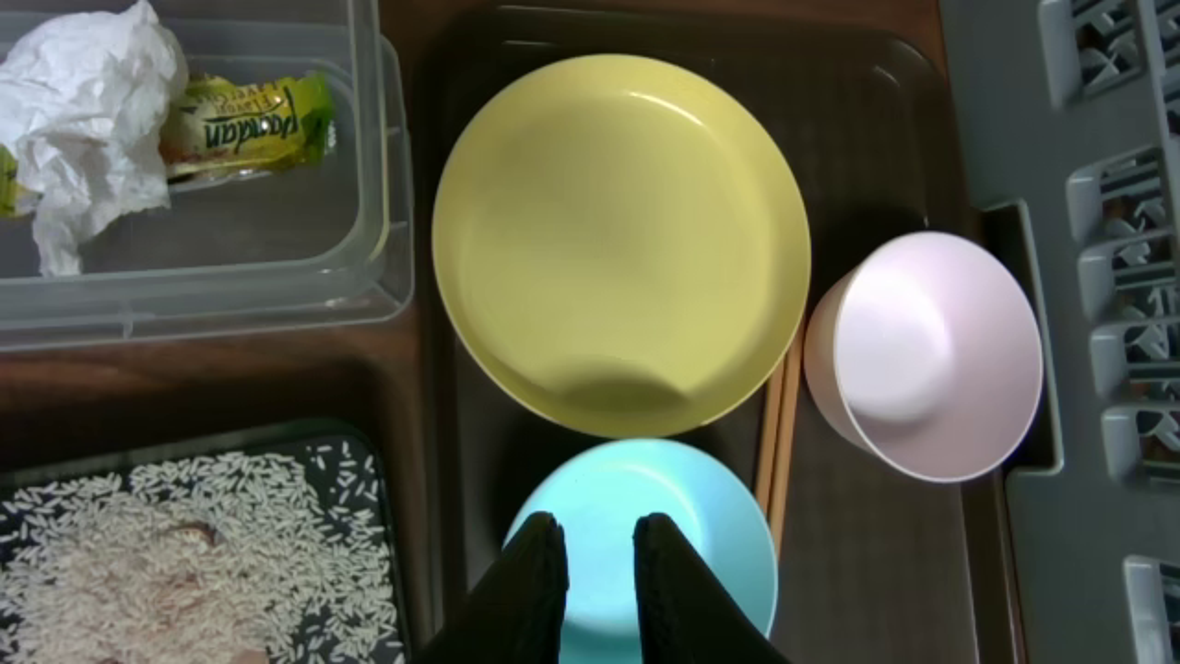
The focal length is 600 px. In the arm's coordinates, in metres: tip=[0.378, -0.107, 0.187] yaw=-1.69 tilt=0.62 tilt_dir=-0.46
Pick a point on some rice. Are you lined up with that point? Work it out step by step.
Rice: at (187, 563)
Where the gripper would land, going straight down: (495, 455)
Gap right in the image ≈ -0.125 m
Gap up in the image ≈ -0.043 m
Image right, in the arm's axes = (cos(yaw), sin(yaw)) = (cos(-1.69), sin(-1.69)) = (-0.119, -0.993)
Image up, in the arm's axes = (-sin(yaw), cos(yaw)) = (0.993, -0.119)
Move = gap right · image right + gap up · image up = -0.125 · (-0.119, -0.993) + (-0.043) · (0.993, -0.119) = (-0.028, 0.129) m
Target = tip + move = (0.378, -0.107) + (-0.028, 0.129) = (0.350, 0.022) m
Distance to move = √((-0.028)² + 0.129²) = 0.132 m
Lined up (within 0.02 m)? 0.132 ≥ 0.02, so no
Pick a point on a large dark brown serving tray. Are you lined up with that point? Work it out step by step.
Large dark brown serving tray: at (887, 600)
Where the gripper would land, going straight down: (495, 455)
Gap right in the image ≈ 0.209 m
Gap up in the image ≈ -0.078 m
Image right, in the arm's axes = (cos(yaw), sin(yaw)) = (cos(-1.69), sin(-1.69)) = (-0.119, -0.993)
Image up, in the arm's axes = (-sin(yaw), cos(yaw)) = (0.993, -0.119)
Move = gap right · image right + gap up · image up = 0.209 · (-0.119, -0.993) + (-0.078) · (0.993, -0.119) = (-0.102, -0.198) m
Target = tip + move = (0.378, -0.107) + (-0.102, -0.198) = (0.276, -0.305) m
Distance to move = √((-0.102)² + (-0.198)²) = 0.223 m
Lined up (within 0.02 m)? 0.223 ≥ 0.02, so no
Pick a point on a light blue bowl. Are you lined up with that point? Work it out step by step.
Light blue bowl: at (633, 478)
Where the gripper would land, going straight down: (495, 455)
Gap right in the image ≈ 0.066 m
Gap up in the image ≈ -0.010 m
Image right, in the arm's axes = (cos(yaw), sin(yaw)) = (cos(-1.69), sin(-1.69)) = (-0.119, -0.993)
Image up, in the arm's axes = (-sin(yaw), cos(yaw)) = (0.993, -0.119)
Move = gap right · image right + gap up · image up = 0.066 · (-0.119, -0.993) + (-0.010) · (0.993, -0.119) = (-0.018, -0.064) m
Target = tip + move = (0.378, -0.107) + (-0.018, -0.064) = (0.360, -0.171) m
Distance to move = √((-0.018)² + (-0.064)²) = 0.066 m
Lined up (within 0.02 m)? 0.066 ≥ 0.02, so no
